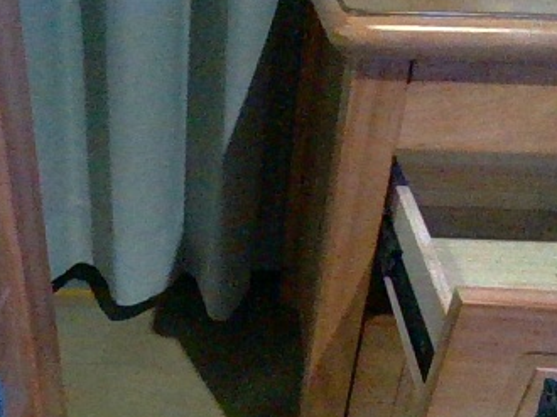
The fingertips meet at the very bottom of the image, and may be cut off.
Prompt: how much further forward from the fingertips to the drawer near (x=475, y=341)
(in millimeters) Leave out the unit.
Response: 182

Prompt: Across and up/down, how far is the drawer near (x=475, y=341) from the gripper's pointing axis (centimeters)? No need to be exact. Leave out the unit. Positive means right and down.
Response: 12, 12

